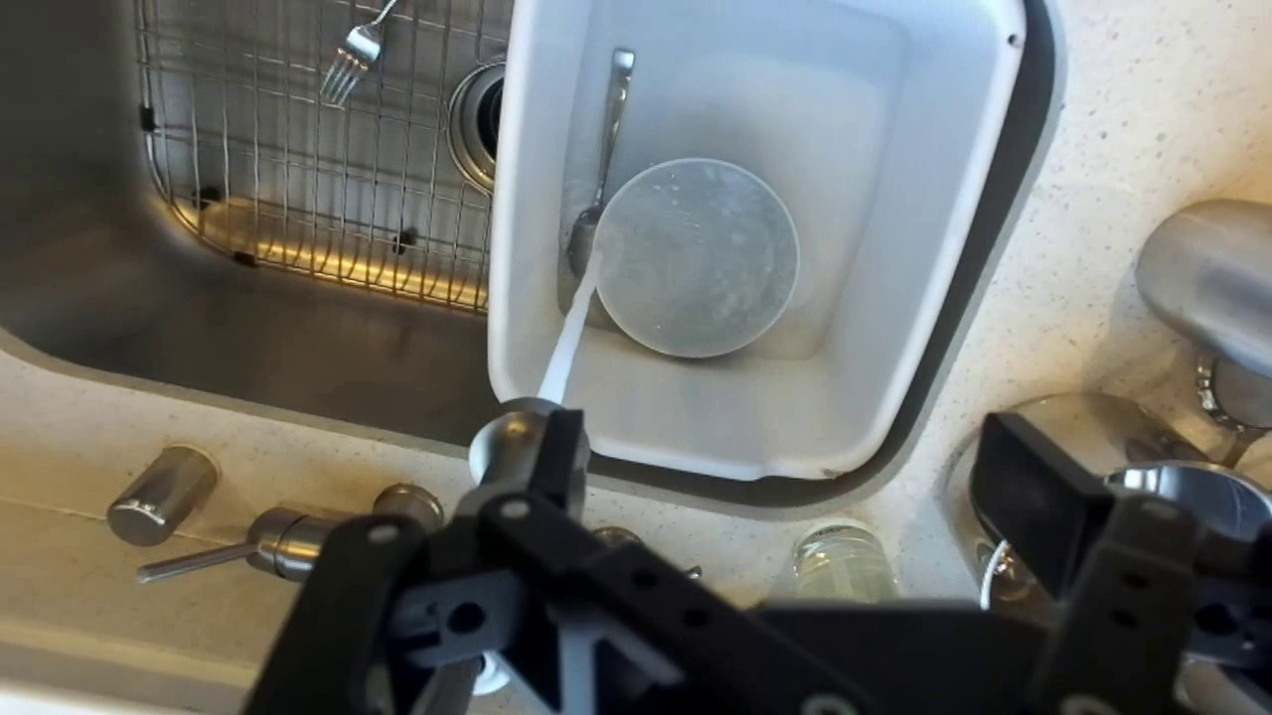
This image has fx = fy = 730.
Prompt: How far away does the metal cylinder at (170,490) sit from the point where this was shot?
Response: around 20.1 inches

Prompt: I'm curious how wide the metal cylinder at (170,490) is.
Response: around 1.8 inches

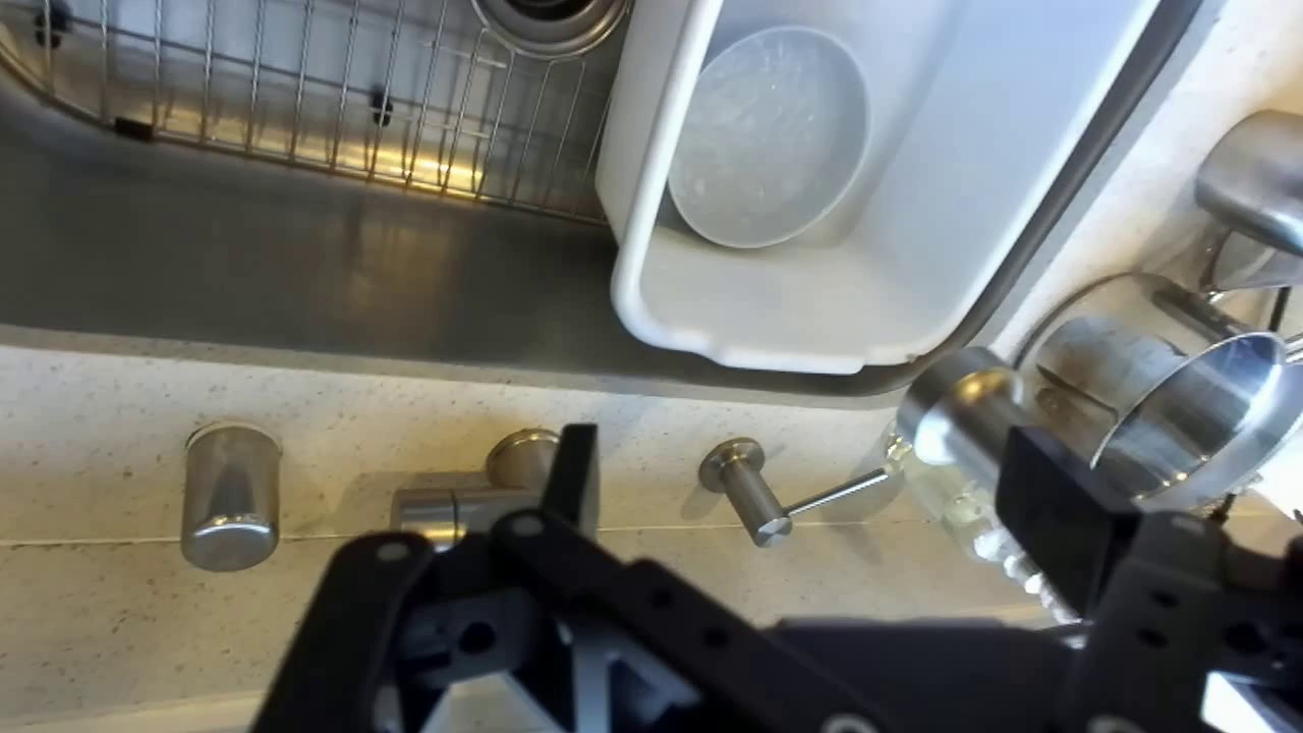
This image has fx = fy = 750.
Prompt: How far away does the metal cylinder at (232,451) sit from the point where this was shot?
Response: around 15.0 inches

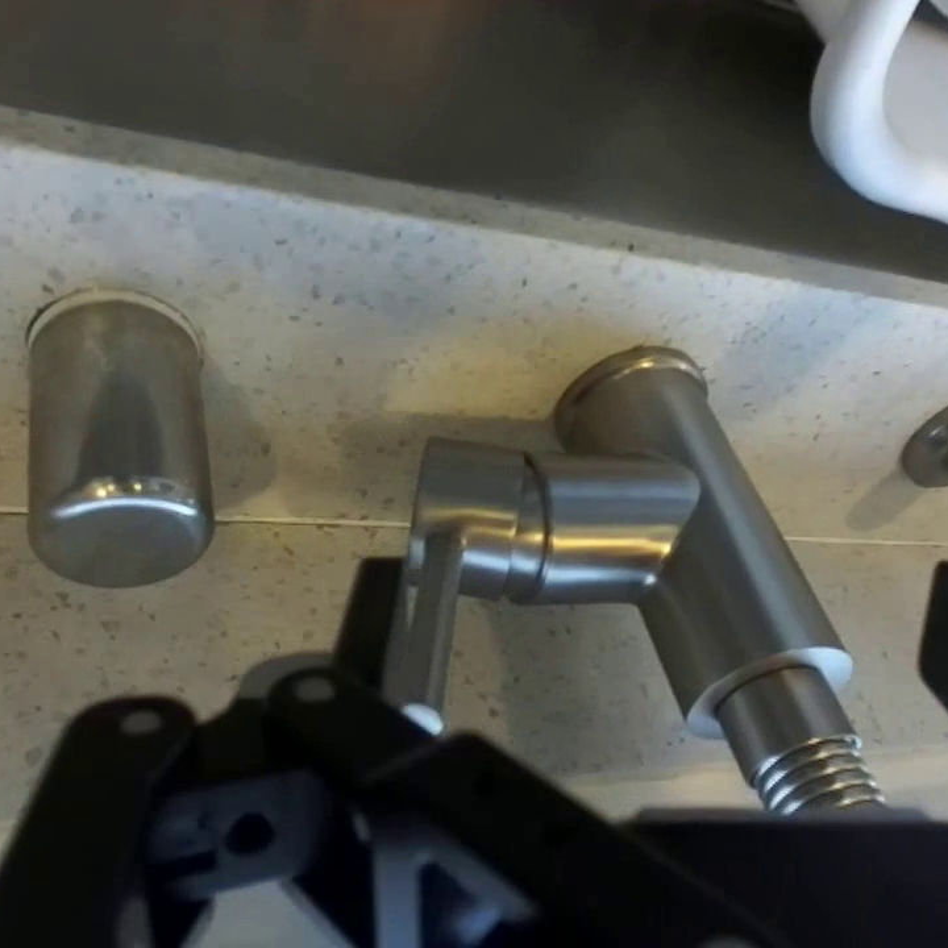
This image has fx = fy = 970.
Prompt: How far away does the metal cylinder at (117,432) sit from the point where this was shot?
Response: around 9.0 inches

